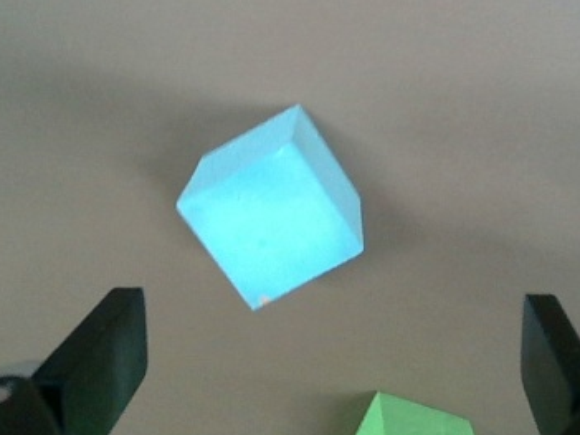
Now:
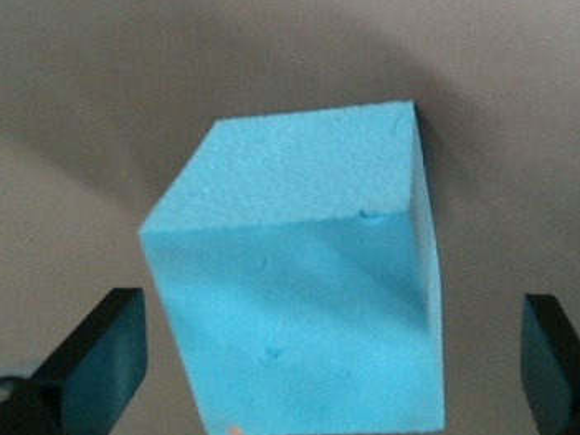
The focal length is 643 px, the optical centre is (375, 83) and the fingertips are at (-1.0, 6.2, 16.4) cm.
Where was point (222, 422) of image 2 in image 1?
[255, 296]
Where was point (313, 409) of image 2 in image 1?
[297, 266]
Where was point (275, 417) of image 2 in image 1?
[279, 279]
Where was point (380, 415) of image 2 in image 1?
[330, 255]
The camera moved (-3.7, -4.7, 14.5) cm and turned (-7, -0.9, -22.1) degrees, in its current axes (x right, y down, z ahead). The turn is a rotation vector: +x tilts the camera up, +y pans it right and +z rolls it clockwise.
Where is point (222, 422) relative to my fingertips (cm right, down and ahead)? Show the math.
Same point in image 1: (255, 296)
Lens distortion: small
Without the rotation = (255, 296) rotated by (7, 0.9, 22.1) degrees = (214, 157)
Shift in y = 157 - 422 = -265 px
Pixels from centre = 157 - 83 = 74 px
Depth = (focal length * move down - pixels from centre * move ahead) / shift = (643 * (-4.7) - 74 * 14.5) / (-265) = (-3022.1 - 1073) / (-265) = -4095.1 / (-265) = 15.5 cm
Right of the camera = (x - centre x) * depth / focal length = (222 - 375) * 15.5 / 643 = -3.7 cm
Down from the camera = (y - centre y) * depth / focal length = (422 - 83) * 15.5 / 643 = 8.2 cm
Offset = (right, down, depth) - fingertips = (-3.7, 8.2, 15.5) - (-1.0, 6.2, 16.4) = (-2.7, 2.0, -0.9) cm
Between the fingers? no
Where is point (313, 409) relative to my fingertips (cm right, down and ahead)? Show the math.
Same point in image 1: (297, 266)
Lens distortion: small
Without the rotation = (297, 266) rotated by (7, 0.9, 22.1) degrees = (262, 146)
Shift in y = 146 - 409 = -263 px
Pixels from centre = 146 - 83 = 63 px
Depth = (focal length * move down - pixels from centre * move ahead) / shift = (643 * (-4.7) - 63 * 14.5) / (-263) = (-3022.1 - 913.5) / (-263) = -3935.6 / (-263) = 15.0 cm
Right of the camera = (x - centre x) * depth / focal length = (313 - 375) * 15.0 / 643 = -1.4 cm
Down from the camera = (y - centre y) * depth / focal length = (409 - 83) * 15.0 / 643 = 7.6 cm
Offset = (right, down, depth) - fingertips = (-1.4, 7.6, 15.0) - (-1.0, 6.2, 16.4) = (-0.4, 1.4, -1.4) cm
Between the fingers? maybe
